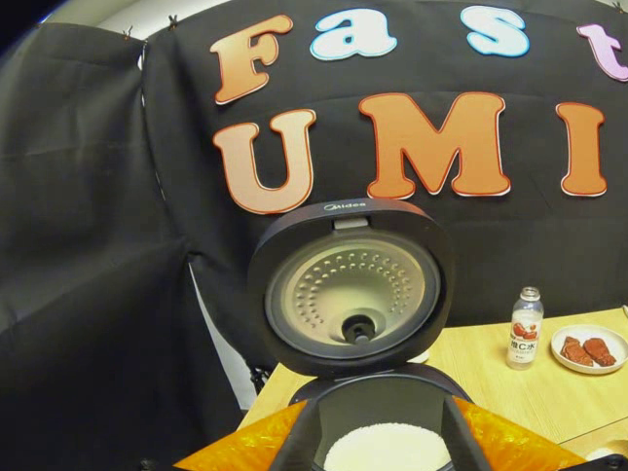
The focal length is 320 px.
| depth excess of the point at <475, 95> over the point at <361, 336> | 0.25 metres |
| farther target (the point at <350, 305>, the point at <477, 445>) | the point at <350, 305> |
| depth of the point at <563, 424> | 0.28 metres |
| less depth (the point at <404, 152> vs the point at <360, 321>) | the point at <360, 321> |
